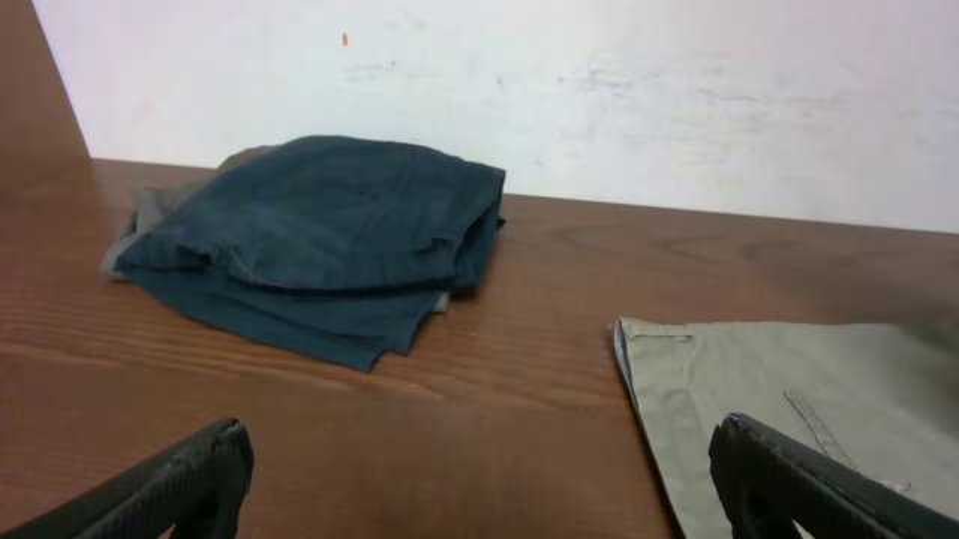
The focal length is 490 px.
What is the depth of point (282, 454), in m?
0.278
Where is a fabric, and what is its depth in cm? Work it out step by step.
Location: (318, 247)
Endpoints: (189, 199), (477, 284)
Span in the image = sqrt((477 - 189)**2 + (284 - 199)**2) = 300 px
Real span ~ 25.2 cm
Distance from the camera = focal length * real span / span in the image = 490 * 25.2 / 300 = 41.2 cm
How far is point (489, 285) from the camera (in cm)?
43.9
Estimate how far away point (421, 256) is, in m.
0.388
